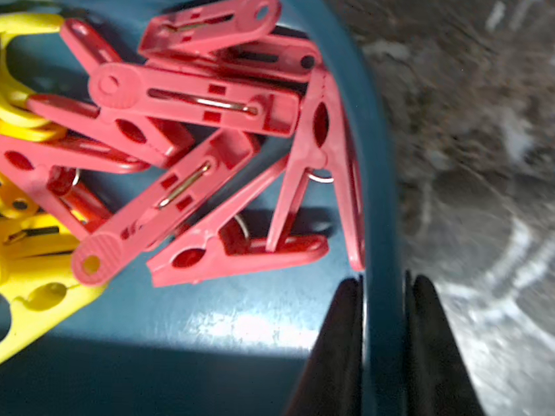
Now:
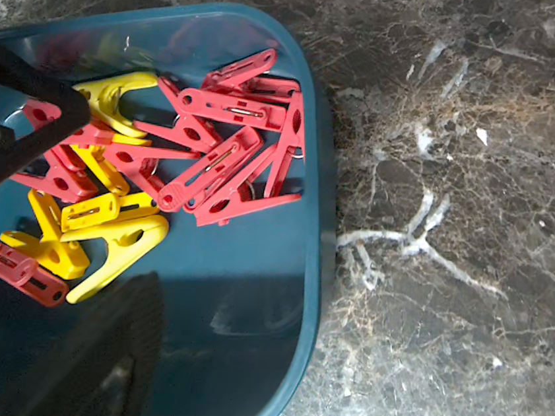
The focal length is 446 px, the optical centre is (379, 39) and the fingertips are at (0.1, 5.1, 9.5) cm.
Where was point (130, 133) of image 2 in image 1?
[22, 121]
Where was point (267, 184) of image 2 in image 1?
[271, 220]
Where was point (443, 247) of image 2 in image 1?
[543, 315]
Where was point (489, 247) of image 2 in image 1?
out of view
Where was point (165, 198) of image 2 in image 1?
[91, 262]
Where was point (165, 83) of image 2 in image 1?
[75, 32]
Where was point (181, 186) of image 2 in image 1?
[117, 241]
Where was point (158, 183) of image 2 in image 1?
[80, 208]
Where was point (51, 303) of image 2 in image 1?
out of view
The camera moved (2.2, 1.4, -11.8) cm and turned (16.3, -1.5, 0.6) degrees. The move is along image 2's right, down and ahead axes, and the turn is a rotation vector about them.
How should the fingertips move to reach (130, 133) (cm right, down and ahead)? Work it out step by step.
In image 1: (22, 121)
Lens distortion: small
Without the rotation = (22, 121) rotated by (-16.3, 1.5, -0.6) degrees = (8, 264)
Disparity in y = 264 - 133 = 131 px
Pixels from centre = 264 - 39 = 225 px
Depth = (focal length * move down - pixels from centre * move ahead) / disparity = (446 * 1.4 - 225 * (-11.8)) / 131 = (624.4 - (-2655)) / 131 = 3279.4 / 131 = 25.0 cm
Right of the camera ~ -14.0 cm
Down from the camera ~ 4.9 cm
From the fingertips = (right, down, depth) - fingertips = (-14.0, 4.9, 25.0) - (0.1, 5.1, 9.5) = (-14.1, -0.2, 15.5) cm
Would closing now pinch that exact spot? no
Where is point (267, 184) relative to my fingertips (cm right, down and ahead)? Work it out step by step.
In image 1: (271, 220)
Lens distortion: small
Without the rotation = (271, 220) rotated by (-16.3, 1.5, -0.6) degrees = (268, 392)
Disparity in y = 392 - 184 = 208 px
Pixels from centre = 392 - 39 = 353 px
Depth = (focal length * move down - pixels from centre * move ahead) / disparity = (446 * 1.4 - 353 * (-11.8)) / 208 = (624.4 - (-4165.4)) / 208 = 4789.8 / 208 = 23.0 cm
Right of the camera ~ -5.8 cm
Down from the camera ~ 7.0 cm
From the fingertips = (right, down, depth) - fingertips = (-5.8, 7.0, 23.0) - (0.1, 5.1, 9.5) = (-5.9, 1.9, 13.5) cm
Would closing now pinch that exact spot? no
